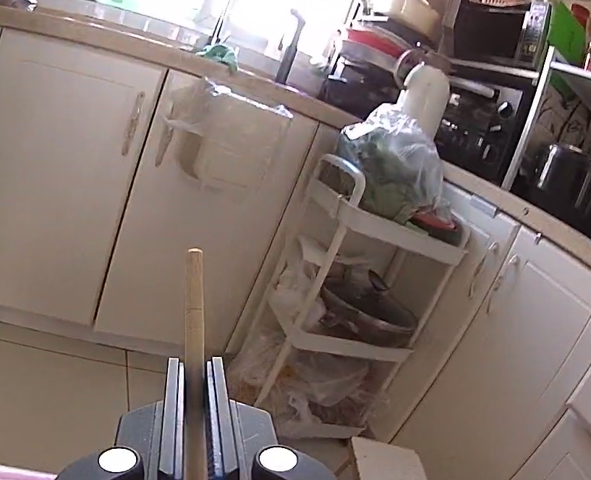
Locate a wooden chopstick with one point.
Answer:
[193,308]

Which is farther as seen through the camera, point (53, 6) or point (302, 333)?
point (53, 6)

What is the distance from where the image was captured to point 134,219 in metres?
0.944

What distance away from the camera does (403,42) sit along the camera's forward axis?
1.206 meters

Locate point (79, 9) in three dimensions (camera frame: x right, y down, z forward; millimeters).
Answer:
(-638, -750, 1155)

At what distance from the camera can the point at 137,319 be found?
105.7 centimetres

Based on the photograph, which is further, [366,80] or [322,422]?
[366,80]

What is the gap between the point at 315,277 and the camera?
901 mm

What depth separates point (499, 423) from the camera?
0.804 m

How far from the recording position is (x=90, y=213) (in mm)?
905

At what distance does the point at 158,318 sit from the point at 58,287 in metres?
0.265

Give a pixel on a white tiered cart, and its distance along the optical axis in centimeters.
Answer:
[364,280], 109.6 centimeters

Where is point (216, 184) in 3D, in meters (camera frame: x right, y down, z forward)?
(-0.153, -0.110, 0.862)

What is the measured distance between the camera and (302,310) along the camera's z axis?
3.007 feet

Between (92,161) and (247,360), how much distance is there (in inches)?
22.36

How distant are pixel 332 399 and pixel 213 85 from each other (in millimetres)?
787

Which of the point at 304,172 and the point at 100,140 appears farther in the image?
the point at 304,172

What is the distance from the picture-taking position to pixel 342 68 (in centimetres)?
148.4

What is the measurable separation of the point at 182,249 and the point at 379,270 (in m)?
0.536
